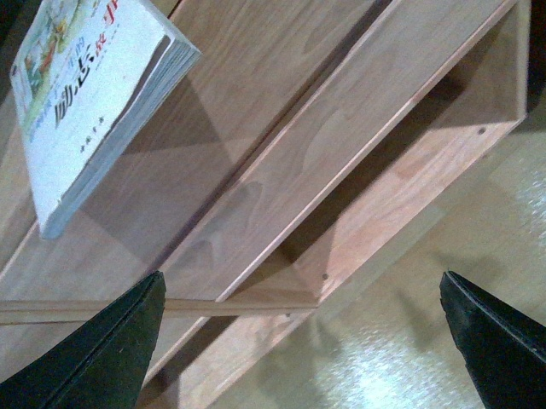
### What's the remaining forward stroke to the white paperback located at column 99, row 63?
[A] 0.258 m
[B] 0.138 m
B

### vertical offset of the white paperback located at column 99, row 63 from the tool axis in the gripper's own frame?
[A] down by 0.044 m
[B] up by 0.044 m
B

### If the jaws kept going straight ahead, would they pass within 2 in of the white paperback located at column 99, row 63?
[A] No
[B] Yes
A

